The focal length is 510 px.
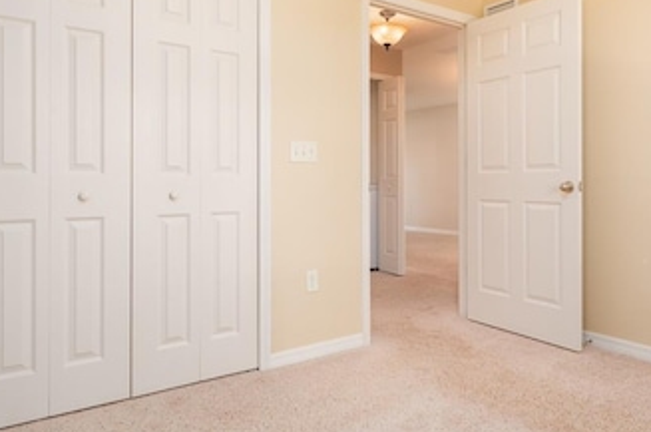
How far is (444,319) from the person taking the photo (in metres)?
3.61

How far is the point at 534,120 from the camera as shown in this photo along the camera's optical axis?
2.99m

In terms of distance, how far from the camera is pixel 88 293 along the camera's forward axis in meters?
2.37

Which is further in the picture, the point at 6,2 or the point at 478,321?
the point at 478,321

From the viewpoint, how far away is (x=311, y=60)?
2.84m

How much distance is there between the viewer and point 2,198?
7.16 ft

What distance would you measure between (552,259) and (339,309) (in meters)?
1.30

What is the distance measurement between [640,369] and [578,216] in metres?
0.86

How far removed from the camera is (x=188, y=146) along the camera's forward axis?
8.36 ft

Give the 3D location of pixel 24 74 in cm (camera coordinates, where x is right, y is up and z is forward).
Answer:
(-118, 58, 218)

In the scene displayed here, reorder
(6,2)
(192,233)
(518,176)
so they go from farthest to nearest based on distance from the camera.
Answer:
(518,176), (192,233), (6,2)

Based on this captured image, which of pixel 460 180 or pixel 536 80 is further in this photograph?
pixel 460 180

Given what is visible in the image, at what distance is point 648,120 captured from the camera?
8.59 feet

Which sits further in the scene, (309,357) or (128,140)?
(309,357)

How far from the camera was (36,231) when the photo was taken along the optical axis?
7.38ft

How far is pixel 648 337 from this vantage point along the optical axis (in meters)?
2.68

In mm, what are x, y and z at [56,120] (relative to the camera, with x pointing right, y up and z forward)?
(-1092, 407, 2259)

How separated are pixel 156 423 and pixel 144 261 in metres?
0.69

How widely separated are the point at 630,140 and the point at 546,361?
1.34 m

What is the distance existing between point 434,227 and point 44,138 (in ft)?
27.6

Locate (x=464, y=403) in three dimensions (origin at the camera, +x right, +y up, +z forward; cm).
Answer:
(63, -82, 225)

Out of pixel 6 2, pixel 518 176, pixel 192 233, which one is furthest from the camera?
pixel 518 176

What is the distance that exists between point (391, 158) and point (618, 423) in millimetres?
4022
